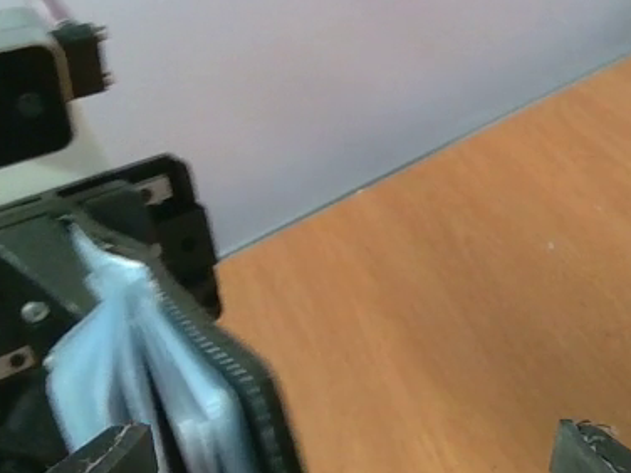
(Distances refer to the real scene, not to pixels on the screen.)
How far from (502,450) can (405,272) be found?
204 mm

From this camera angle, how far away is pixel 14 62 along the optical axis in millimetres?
195

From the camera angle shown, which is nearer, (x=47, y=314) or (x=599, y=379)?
(x=47, y=314)

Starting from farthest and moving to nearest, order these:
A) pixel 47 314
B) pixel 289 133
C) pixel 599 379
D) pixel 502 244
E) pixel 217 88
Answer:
1. pixel 289 133
2. pixel 217 88
3. pixel 502 244
4. pixel 599 379
5. pixel 47 314

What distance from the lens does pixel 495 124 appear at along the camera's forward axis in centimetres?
74.5

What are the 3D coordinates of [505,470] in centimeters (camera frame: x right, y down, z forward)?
(13.2, 16.1, 45.0)

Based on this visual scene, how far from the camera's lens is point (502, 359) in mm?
515

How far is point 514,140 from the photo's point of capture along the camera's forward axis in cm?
70.9

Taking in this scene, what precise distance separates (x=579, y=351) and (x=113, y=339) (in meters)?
0.439

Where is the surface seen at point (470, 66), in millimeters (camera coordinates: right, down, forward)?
(187, -205, 781)

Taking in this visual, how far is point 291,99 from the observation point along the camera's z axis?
2.429ft

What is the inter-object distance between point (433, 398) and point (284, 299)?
19.8cm

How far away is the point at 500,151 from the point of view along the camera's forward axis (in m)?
0.703

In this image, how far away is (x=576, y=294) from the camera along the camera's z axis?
0.534m

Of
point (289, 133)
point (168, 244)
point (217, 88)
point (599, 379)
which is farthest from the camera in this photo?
point (289, 133)

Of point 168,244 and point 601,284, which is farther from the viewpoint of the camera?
point 601,284

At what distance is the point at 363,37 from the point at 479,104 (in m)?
0.185

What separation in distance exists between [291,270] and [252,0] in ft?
0.907

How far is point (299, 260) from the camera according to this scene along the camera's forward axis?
2.262 feet

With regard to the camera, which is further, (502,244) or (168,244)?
(502,244)

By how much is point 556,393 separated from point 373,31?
43.4 cm

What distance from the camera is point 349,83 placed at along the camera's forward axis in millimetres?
748

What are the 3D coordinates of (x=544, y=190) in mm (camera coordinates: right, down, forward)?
(225, -45, 636)
